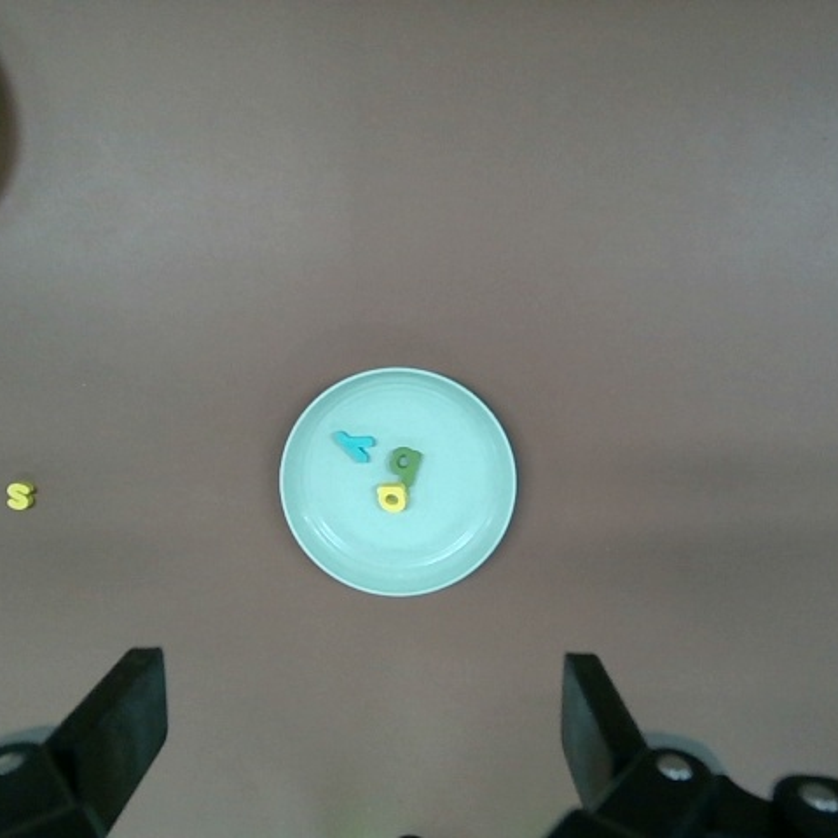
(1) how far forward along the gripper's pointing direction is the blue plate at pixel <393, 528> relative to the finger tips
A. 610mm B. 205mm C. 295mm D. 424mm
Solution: D. 424mm
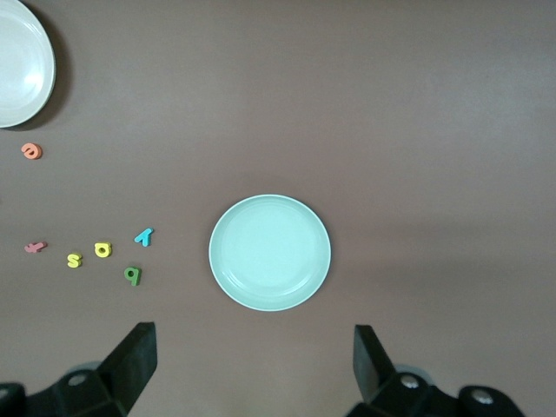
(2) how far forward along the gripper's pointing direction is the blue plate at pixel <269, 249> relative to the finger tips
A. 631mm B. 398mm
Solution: B. 398mm
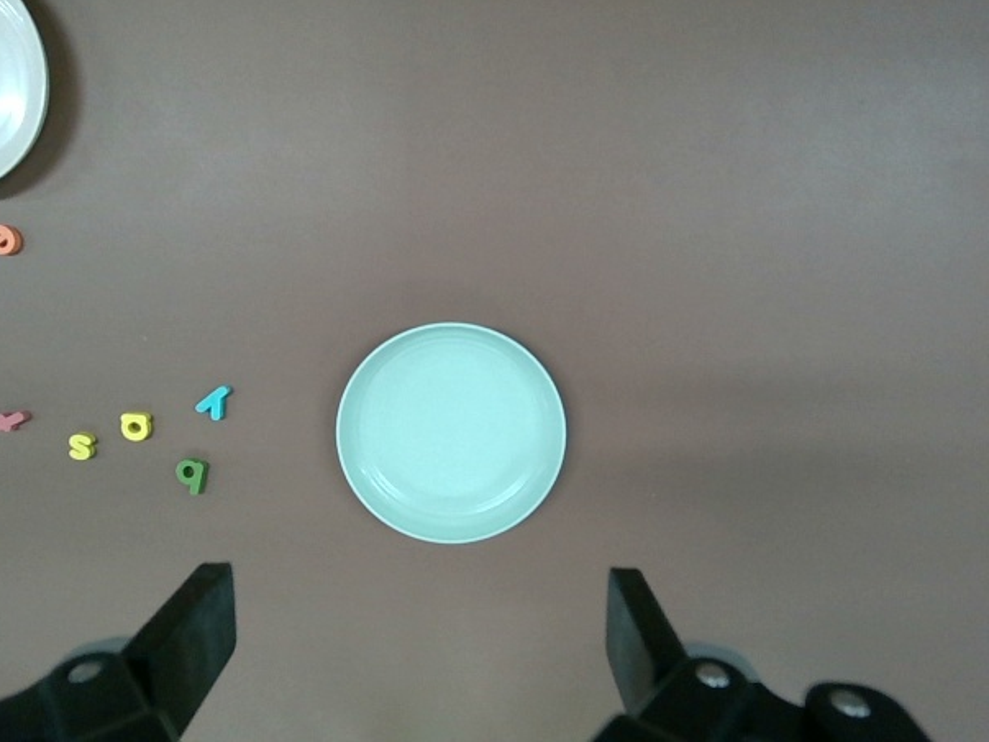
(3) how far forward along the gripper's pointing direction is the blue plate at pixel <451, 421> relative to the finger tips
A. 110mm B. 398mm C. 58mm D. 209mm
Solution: B. 398mm
